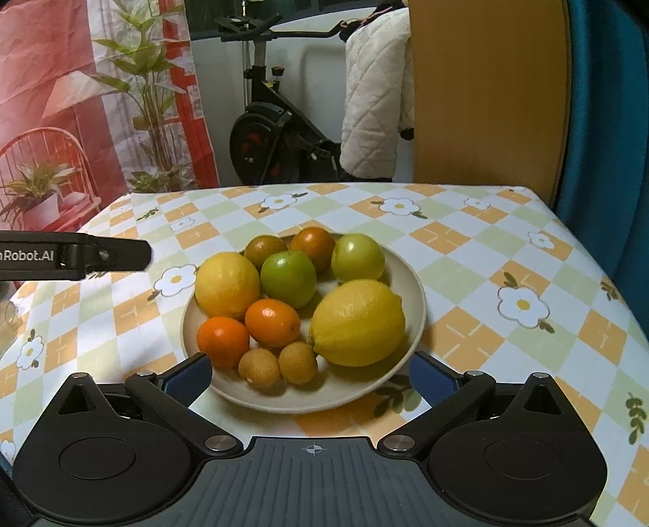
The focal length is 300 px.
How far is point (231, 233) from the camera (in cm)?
38.5
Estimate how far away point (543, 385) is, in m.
0.065
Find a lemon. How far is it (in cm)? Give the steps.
Location: (359, 321)
Opposite edges: (310, 323), (405, 323)
Size in the image = 405 - 310 = 95 px
Physical size ~ 5.9 cm
Distance = focal length * physical size / size in the image = 300 * 5.9 / 95 = 18.6 cm
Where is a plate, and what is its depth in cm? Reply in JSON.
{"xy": [334, 386], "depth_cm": 19.1}
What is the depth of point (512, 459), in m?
0.042
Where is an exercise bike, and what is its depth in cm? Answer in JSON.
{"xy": [276, 145], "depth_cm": 117.4}
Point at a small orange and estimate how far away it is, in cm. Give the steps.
Location: (271, 321)
Opposite edges: (272, 298), (272, 347)
Size in the image = 347 - 298 = 49 px
Physical size ~ 3.4 cm
Distance = focal length * physical size / size in the image = 300 * 3.4 / 49 = 20.8 cm
